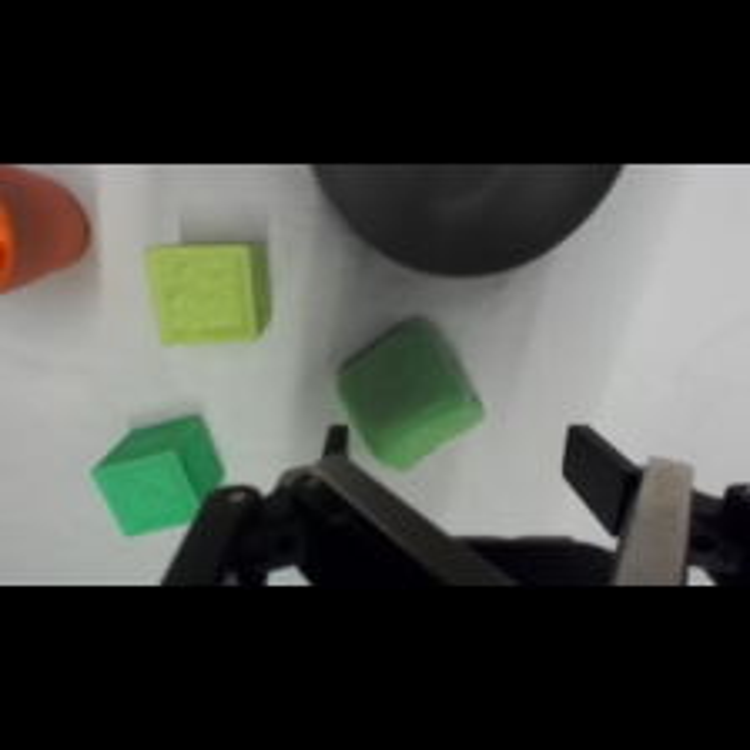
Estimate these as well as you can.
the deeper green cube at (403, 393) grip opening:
7.5 centimetres.
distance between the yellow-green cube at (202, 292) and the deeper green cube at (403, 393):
13.4 centimetres.
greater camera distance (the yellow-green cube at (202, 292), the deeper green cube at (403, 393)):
The deeper green cube.
